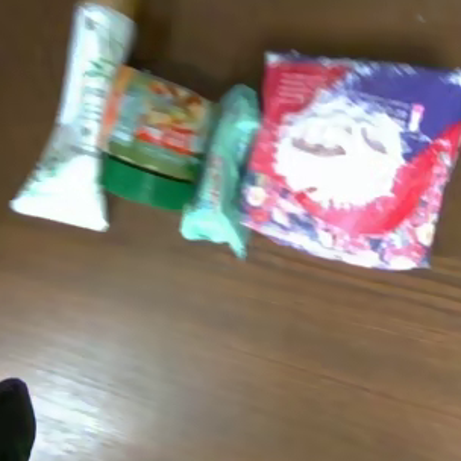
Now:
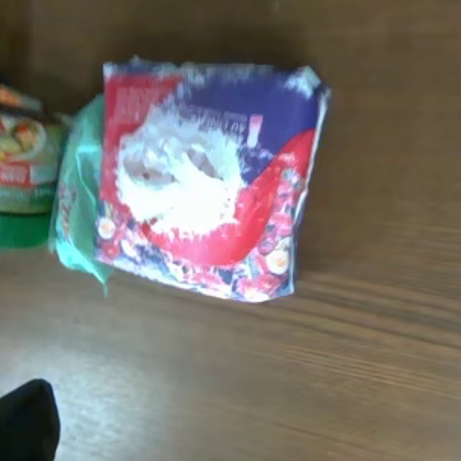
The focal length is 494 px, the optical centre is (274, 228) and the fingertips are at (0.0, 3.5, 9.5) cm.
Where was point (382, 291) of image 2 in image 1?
out of view
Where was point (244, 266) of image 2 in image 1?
[395, 235]
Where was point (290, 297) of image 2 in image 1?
[414, 276]
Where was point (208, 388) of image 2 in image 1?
[318, 359]
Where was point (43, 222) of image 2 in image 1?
[189, 188]
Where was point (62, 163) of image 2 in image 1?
[214, 136]
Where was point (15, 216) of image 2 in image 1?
[170, 179]
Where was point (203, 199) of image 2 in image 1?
[366, 172]
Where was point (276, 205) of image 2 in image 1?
[430, 183]
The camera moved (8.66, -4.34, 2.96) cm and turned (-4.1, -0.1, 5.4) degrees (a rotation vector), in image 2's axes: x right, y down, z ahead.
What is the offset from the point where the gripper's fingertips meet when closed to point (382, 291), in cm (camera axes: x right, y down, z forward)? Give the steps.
Same point in image 1: out of view, so can't triangulate
Depth by eye ~ 29.1 cm
Right of the camera = (x - centre x) * depth / focal length = (382 - 274) * 29.1 / 494 = 6.4 cm
Down from the camera = (y - centre y) * depth / focal length = (291 - 228) * 29.1 / 494 = 3.7 cm
Offset = (right, down, depth) - fingertips = (6.4, 3.7, 29.1) - (0.0, 3.5, 9.5) = (6.4, 0.2, 19.6) cm
Between the fingers? no
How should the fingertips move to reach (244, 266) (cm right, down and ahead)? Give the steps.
Same point in image 1: (395, 235)
Lens distortion: small
With the camera's turn undone = (395, 235) rotated by (4.1, 0.1, -5.4) degrees = (395, 188)
Parallax in x = 395 - 244 = 151 px
Pixels from centre = 395 - 274 = 121 px
Depth = (focal length * move right - pixels from centre * move ahead) / parallax = (494 * 8.66 - 121 * 2.96) / 151 = (4278.04 - 358.16) / 151 = 3919.88 / 151 = 26.0 cm
Right of the camera = (x - centre x) * depth / focal length = (244 - 274) * 26.0 / 494 = -1.6 cm
Down from the camera = (y - centre y) * depth / focal length = (266 - 228) * 26.0 / 494 = 2.0 cm
Offset = (right, down, depth) - fingertips = (-1.6, 2.0, 26.0) - (0.0, 3.5, 9.5) = (-1.6, -1.5, 16.5) cm
Between the fingers? no
